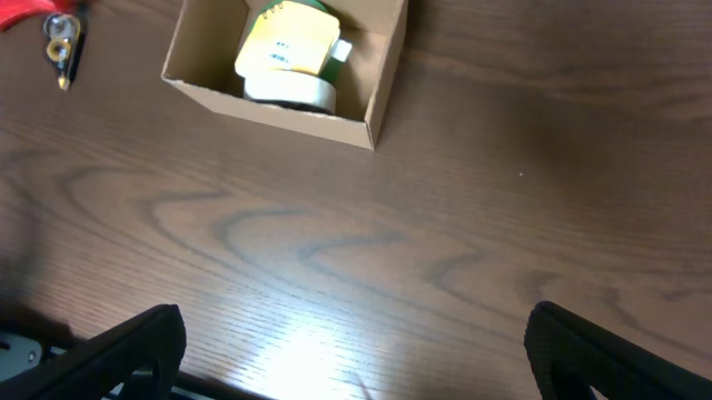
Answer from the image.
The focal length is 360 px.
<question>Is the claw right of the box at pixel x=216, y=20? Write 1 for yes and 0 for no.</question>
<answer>1</answer>
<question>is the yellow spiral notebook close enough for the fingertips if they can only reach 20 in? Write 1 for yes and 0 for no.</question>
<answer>1</answer>
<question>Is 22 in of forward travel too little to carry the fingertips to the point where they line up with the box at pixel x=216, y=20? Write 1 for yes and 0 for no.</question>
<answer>0</answer>
